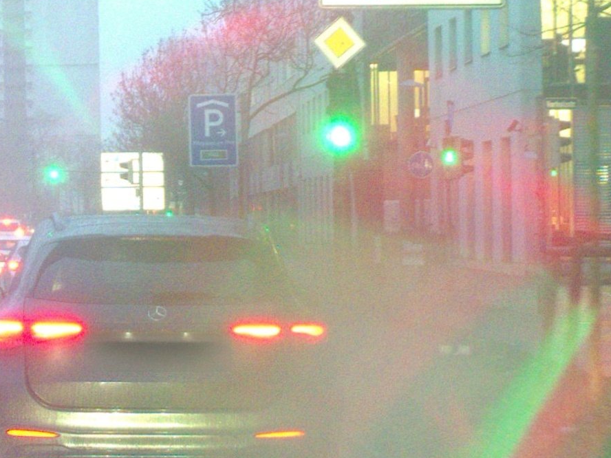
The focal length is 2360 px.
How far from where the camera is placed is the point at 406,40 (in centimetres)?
2512

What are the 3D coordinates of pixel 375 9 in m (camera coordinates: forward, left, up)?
(25.08, -0.74, 2.31)

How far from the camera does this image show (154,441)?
10.7 m

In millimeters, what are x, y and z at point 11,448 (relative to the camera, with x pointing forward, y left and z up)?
(10653, 1335, -988)

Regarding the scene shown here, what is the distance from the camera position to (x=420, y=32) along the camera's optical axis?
82.4 ft

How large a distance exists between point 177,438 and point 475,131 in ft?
127

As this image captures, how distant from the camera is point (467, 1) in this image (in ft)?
82.4

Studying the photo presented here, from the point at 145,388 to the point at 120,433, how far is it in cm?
24

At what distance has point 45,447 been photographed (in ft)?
34.8

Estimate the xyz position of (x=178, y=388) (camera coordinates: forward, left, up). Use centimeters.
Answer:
(1074, 58, -72)

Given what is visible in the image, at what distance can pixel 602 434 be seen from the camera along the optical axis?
14207mm

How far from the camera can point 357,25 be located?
25083 millimetres

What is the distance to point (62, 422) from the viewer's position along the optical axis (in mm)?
10664

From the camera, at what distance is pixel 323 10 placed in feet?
82.2
